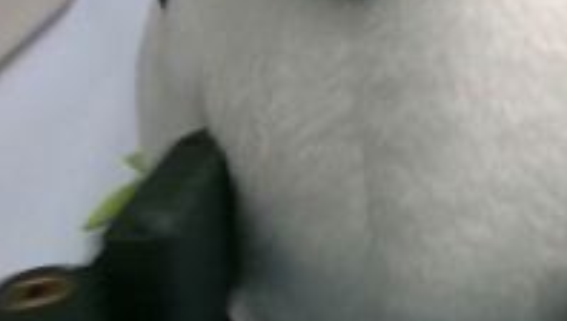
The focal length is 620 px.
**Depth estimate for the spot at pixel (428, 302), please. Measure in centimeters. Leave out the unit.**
9.3

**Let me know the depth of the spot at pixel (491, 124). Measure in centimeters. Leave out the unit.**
7.2

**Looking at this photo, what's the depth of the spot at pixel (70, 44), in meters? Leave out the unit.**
0.325

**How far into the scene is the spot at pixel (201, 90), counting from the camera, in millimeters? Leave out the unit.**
97

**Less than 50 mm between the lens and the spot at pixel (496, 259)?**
no

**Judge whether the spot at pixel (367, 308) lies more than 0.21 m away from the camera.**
no

